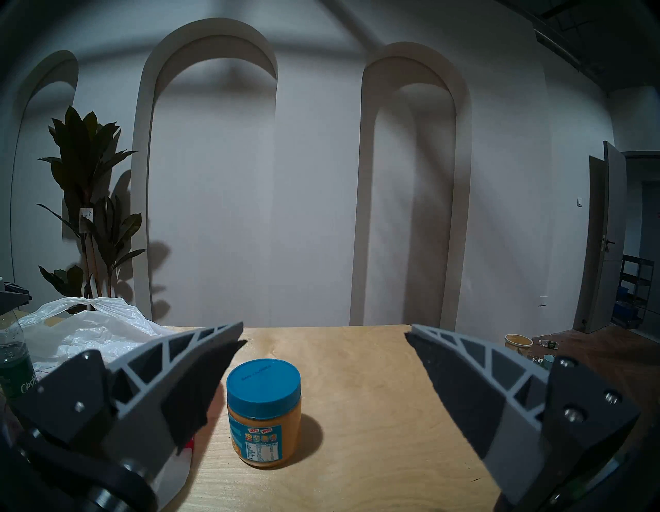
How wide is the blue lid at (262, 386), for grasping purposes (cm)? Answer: Close to 7.0cm.
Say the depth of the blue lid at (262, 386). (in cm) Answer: It's roughly 23.1cm from the lens.
